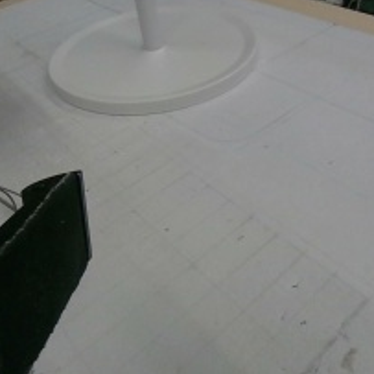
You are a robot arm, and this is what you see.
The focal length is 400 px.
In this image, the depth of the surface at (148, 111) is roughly 33.0 cm.
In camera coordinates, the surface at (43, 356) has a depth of 19.4 cm.
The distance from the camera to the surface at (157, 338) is 19.3 cm.
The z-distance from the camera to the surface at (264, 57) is 38.0 cm.
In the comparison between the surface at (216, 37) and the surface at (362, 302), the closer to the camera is the surface at (362, 302).
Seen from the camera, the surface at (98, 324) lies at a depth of 20.2 cm.
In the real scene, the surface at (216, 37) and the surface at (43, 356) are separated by 32.4 cm, point to point.
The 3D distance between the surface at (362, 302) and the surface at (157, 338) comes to 10.0 cm.
